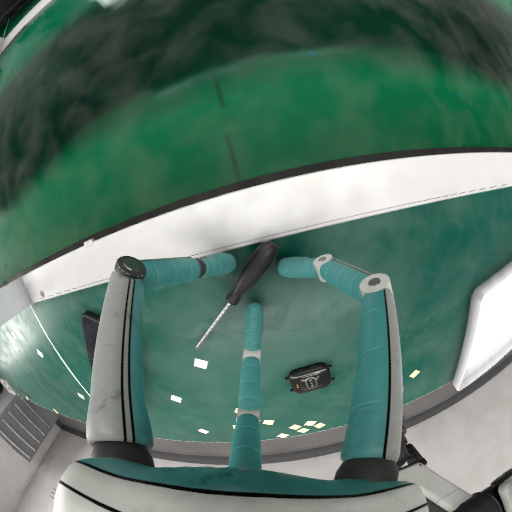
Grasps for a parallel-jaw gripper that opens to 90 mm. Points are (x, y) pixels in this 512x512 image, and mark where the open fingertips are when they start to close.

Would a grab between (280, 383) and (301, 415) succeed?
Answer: No

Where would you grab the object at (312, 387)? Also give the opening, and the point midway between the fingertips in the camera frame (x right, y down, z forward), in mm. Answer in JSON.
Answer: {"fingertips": [[302, 359], [315, 391]], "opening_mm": 60, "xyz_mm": [57, 129, 214]}

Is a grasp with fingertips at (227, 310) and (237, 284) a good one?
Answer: No

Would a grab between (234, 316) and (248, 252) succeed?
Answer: No

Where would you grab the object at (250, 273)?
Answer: [[219, 266], [266, 295]]

